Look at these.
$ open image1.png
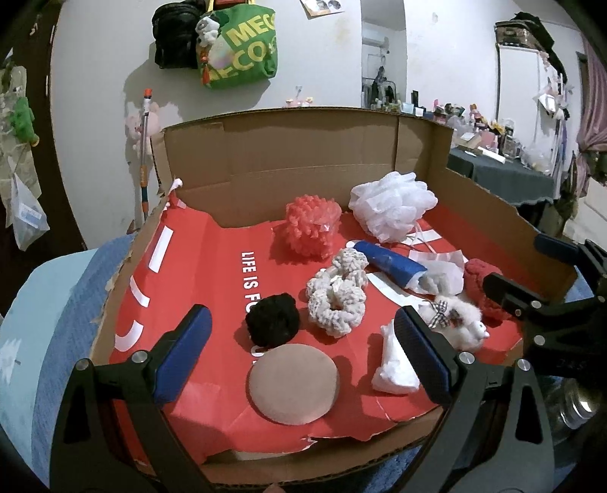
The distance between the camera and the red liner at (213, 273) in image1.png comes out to 204 millimeters.
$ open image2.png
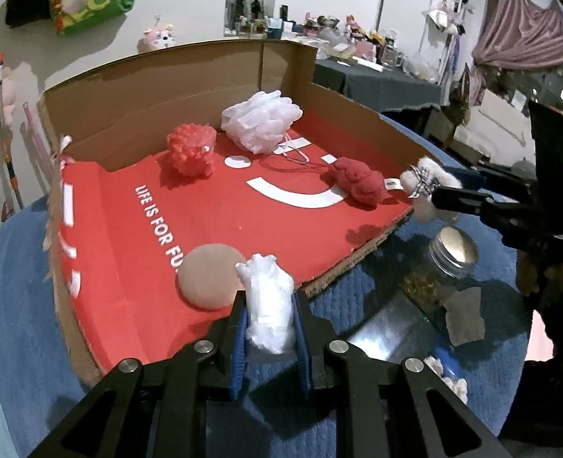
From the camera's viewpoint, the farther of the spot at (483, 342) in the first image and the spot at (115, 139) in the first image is the spot at (115, 139) in the first image.
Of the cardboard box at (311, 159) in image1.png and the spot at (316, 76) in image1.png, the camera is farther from the spot at (316, 76) in image1.png.
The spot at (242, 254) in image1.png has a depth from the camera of 239 millimeters.
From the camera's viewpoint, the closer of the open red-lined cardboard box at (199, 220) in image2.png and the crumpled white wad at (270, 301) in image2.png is the crumpled white wad.
